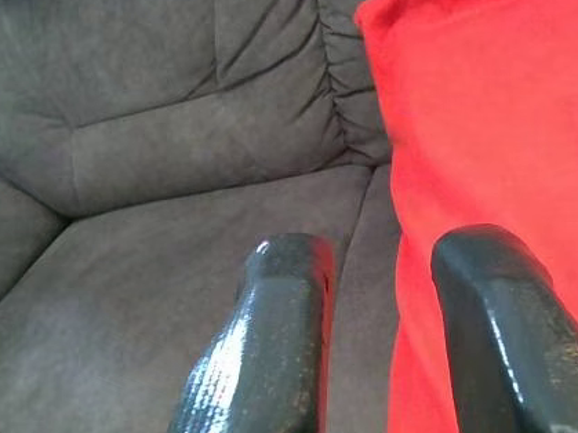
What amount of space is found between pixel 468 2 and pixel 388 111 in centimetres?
13.1

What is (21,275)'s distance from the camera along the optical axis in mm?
795

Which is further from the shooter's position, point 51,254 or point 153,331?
point 51,254

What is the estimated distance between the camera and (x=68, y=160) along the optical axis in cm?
79.5

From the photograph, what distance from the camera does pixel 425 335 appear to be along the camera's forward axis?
31.9 cm

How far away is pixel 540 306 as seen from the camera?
0.220ft

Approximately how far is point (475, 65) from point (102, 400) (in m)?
0.438

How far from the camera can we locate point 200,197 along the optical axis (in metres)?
0.737

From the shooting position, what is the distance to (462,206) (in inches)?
14.50

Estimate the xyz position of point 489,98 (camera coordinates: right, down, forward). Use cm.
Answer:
(15.9, -9.4, 43.3)

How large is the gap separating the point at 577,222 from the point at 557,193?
28 mm

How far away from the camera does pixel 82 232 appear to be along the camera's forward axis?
79.5cm

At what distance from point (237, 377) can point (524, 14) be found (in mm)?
513

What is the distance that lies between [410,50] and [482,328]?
505mm

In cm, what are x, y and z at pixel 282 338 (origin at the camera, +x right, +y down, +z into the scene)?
(-0.1, 1.4, 6.5)

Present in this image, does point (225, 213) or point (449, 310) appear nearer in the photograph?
point (449, 310)

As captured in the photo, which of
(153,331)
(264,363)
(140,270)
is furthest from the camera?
(140,270)

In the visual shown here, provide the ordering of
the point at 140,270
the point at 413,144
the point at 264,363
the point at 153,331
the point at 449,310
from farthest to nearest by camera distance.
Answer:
the point at 140,270 > the point at 153,331 > the point at 413,144 > the point at 449,310 > the point at 264,363

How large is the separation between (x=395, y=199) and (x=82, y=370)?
13.41 inches

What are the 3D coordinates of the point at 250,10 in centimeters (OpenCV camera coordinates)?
(-4.3, -23.7, 65.2)

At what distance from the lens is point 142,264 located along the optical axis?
25.85 inches

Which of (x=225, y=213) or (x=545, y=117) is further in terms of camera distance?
(x=225, y=213)

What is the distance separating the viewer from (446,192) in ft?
1.275
